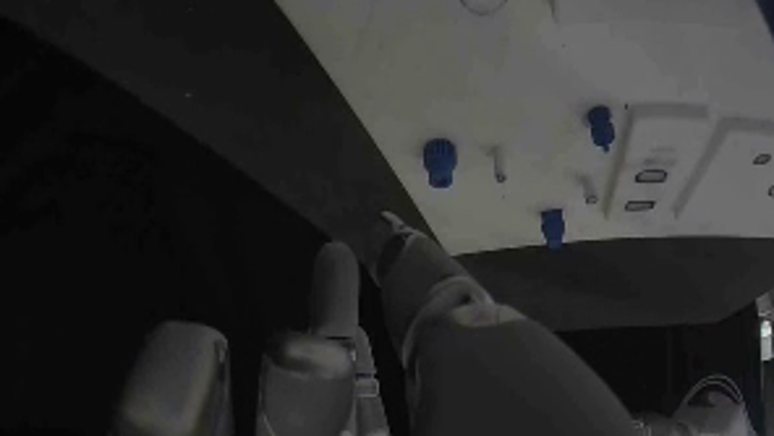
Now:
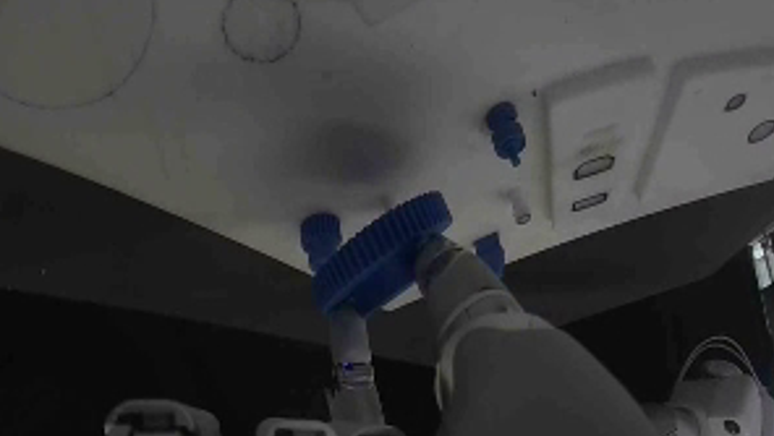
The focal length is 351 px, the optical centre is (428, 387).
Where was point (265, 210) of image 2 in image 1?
[409, 119]
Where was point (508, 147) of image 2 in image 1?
[602, 138]
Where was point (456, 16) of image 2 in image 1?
[596, 39]
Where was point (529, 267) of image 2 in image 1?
[574, 254]
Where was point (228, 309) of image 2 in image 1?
[321, 204]
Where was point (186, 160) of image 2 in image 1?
[378, 52]
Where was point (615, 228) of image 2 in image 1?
[651, 241]
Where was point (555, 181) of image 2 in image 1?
[620, 178]
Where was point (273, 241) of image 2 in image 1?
[398, 149]
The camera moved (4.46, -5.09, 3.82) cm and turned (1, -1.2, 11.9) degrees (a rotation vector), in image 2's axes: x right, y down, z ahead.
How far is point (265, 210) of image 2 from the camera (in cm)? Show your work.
In image 1: (409, 119)
Lens distortion: too large to triangulate
Depth ≈ 14.9 cm
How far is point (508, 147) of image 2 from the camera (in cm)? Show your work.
In image 1: (602, 138)
Lens distortion: too large to triangulate
Depth ≈ 13.0 cm
